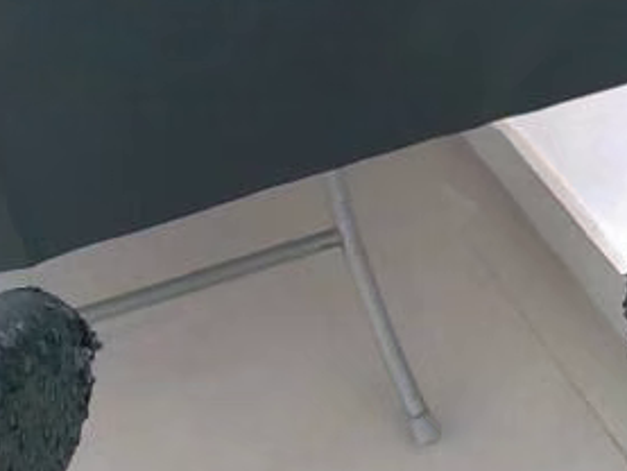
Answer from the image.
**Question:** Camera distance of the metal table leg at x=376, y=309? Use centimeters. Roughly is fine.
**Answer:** 98 centimeters.

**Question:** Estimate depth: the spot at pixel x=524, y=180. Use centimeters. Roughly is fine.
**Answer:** 110 centimeters.

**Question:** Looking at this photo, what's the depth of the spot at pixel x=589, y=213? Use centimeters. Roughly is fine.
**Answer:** 101 centimeters.

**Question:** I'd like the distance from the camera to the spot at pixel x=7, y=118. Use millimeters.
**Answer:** 308 millimeters.

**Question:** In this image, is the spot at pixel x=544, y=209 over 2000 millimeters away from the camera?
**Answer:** No.

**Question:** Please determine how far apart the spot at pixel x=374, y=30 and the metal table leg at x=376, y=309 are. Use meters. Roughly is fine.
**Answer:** 0.68 meters.

